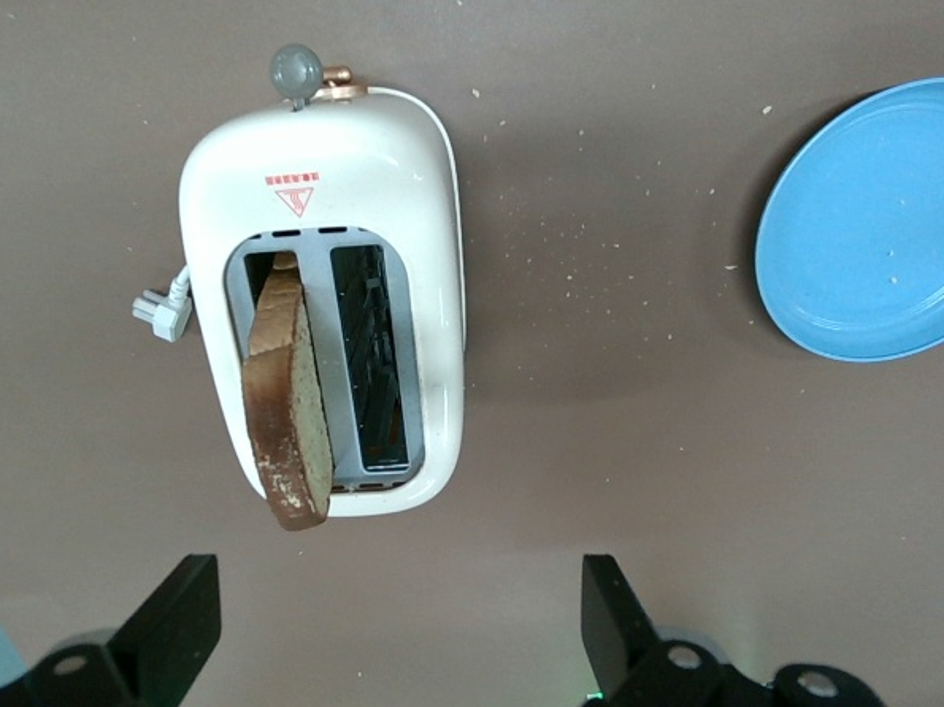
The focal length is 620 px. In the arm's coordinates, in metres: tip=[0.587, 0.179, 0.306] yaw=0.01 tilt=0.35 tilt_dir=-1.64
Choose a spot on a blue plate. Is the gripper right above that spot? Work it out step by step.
Blue plate: pixel (851, 236)
Going straight down, the gripper lands at: (427, 328)
Gap right in the picture ~ 0.299 m
Gap up in the picture ~ -0.002 m
Picture right, in the arm's axes = (cos(yaw), sin(yaw)) = (cos(0.01), sin(0.01)) = (1.000, 0.010)
Picture up, in the arm's axes = (-sin(yaw), cos(yaw)) = (-0.010, 1.000)
Move = gap right * picture right + gap up * picture up = 0.299 * (1.000, 0.010) + (-0.002) * (-0.010, 1.000) = (0.299, 0.001) m
New position = tip + move = (0.587, 0.179) + (0.299, 0.001) = (0.886, 0.180) m
Distance to move = sqrt(0.299**2 + 0.001**2) = 0.299 m
Lined up (within 0.02 m)? 0.299 >= 0.02, so no
